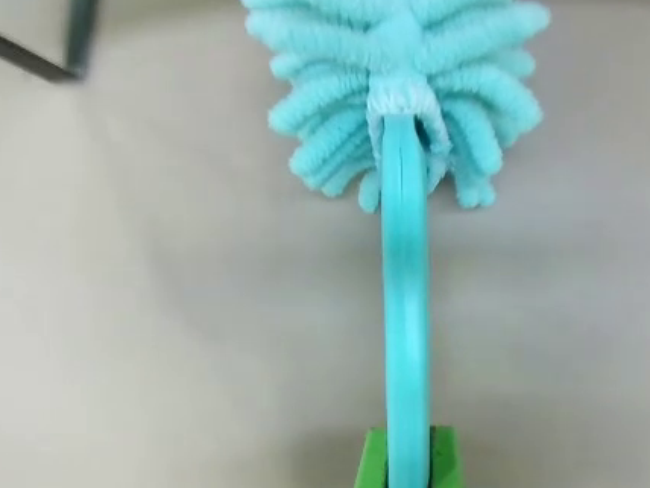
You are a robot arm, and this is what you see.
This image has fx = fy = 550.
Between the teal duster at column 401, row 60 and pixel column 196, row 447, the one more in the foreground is the teal duster at column 401, row 60.
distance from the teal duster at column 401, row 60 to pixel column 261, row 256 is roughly 99mm
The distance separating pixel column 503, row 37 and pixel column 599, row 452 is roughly 148mm.
